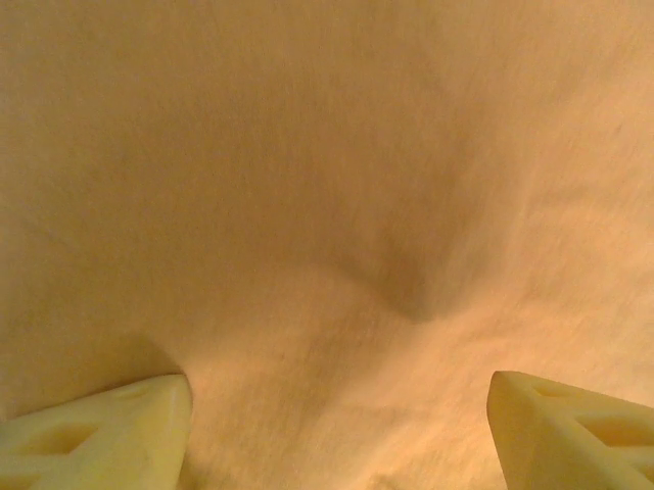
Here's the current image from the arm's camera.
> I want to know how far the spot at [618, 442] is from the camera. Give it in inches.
approx. 2.8 in
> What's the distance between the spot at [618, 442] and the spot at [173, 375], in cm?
approx. 8.9 cm
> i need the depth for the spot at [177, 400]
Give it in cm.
approx. 8.6 cm
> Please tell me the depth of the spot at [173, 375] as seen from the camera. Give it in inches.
approx. 3.5 in
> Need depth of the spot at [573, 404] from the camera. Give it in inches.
approx. 2.8 in
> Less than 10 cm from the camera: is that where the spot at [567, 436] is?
yes
